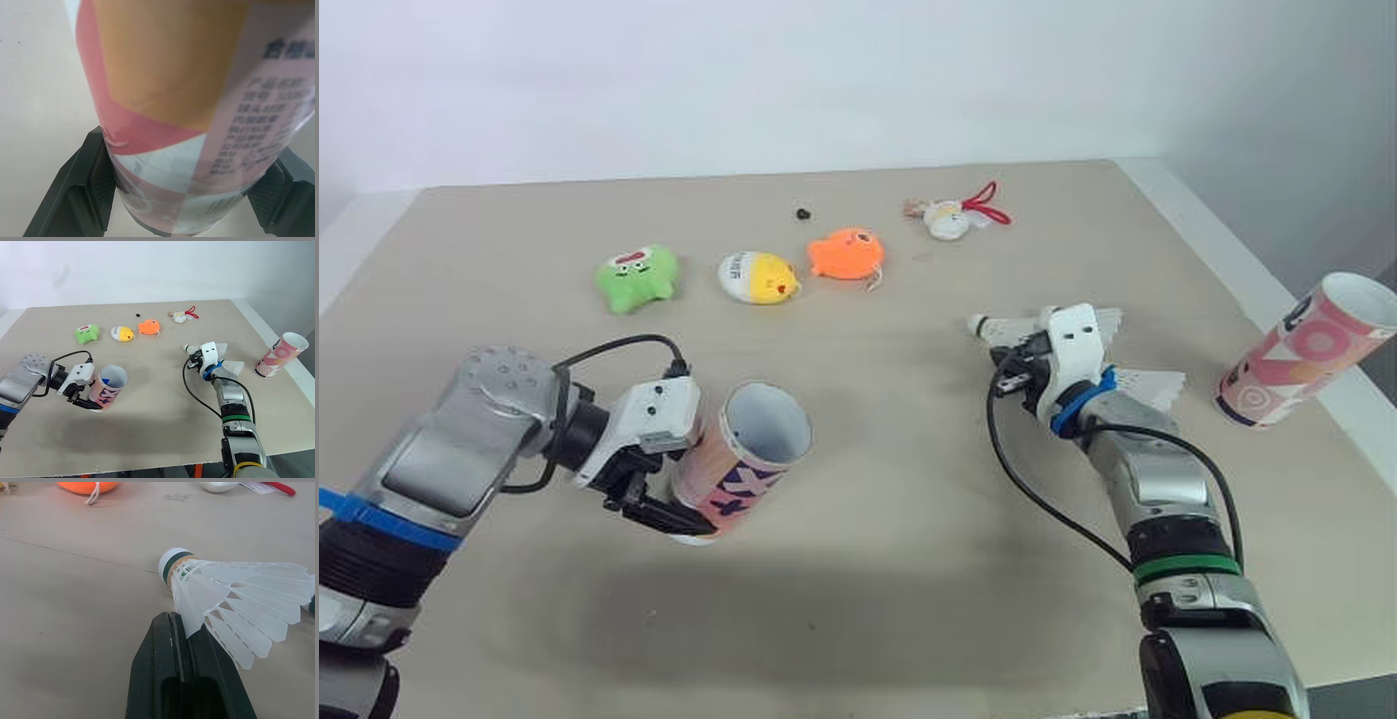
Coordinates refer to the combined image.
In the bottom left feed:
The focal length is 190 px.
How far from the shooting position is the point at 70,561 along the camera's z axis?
0.444 ft

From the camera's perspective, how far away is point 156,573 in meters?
0.13

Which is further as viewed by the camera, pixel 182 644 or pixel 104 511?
pixel 104 511

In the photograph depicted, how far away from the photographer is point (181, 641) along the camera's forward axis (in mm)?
66

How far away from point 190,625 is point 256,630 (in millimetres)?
49

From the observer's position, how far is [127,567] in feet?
0.44

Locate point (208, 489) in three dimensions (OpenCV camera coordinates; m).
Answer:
(0.060, -0.132, 0.228)

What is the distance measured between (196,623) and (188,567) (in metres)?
0.04

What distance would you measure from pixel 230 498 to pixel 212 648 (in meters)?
0.23

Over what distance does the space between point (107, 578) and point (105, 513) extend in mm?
93

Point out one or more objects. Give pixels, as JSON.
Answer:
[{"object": "white shuttlecock", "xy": [222, 595]}]

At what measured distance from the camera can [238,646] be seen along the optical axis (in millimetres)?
102

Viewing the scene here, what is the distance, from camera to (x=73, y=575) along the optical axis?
0.13m

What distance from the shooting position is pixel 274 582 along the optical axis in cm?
9.8

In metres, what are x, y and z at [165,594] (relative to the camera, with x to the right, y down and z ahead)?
(0.005, -0.004, 0.123)

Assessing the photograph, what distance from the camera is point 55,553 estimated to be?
139 millimetres

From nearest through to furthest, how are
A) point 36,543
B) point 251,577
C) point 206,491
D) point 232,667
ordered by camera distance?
point 232,667 < point 251,577 < point 36,543 < point 206,491

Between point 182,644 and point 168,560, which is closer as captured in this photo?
point 182,644
